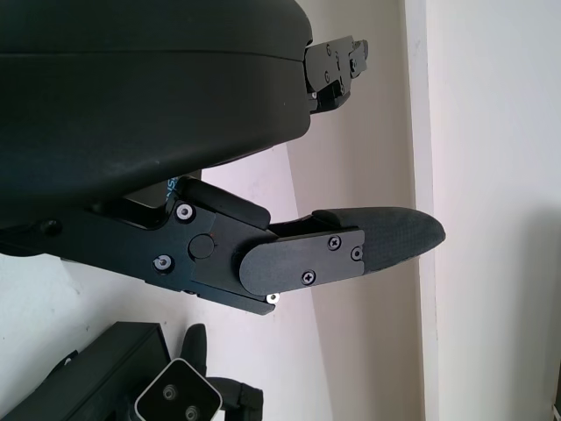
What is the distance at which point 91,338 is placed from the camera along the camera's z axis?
0.701ft

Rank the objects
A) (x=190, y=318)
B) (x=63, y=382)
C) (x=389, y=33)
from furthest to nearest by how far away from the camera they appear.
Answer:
(x=389, y=33)
(x=190, y=318)
(x=63, y=382)

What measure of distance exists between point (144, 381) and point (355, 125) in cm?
42.1

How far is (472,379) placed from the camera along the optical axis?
605mm

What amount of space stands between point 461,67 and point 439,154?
0.379 feet

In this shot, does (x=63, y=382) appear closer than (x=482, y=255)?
Yes

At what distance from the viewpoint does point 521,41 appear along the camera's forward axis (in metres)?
0.430

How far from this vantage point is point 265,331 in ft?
1.505

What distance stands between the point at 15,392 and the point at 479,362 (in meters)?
0.661

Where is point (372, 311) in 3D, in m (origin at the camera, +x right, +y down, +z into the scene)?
(0.166, 0.187, 0.614)

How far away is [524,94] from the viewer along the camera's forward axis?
0.448 m

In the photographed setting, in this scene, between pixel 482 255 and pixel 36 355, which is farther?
pixel 482 255

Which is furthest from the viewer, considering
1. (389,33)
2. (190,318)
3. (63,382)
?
(389,33)

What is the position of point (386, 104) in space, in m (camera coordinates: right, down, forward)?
(0.149, -0.144, 0.482)

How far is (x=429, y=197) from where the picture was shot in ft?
1.575

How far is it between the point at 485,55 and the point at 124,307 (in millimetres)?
500

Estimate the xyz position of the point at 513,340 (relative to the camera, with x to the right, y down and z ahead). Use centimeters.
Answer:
(38.9, 22.3, 56.9)

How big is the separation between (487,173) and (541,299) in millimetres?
232

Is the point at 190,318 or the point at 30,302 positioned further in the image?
the point at 190,318

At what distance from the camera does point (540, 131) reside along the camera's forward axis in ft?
1.510

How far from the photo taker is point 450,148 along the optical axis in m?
0.481

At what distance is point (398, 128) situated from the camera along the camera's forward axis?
0.491 meters

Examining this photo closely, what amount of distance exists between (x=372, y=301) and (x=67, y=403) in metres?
0.525
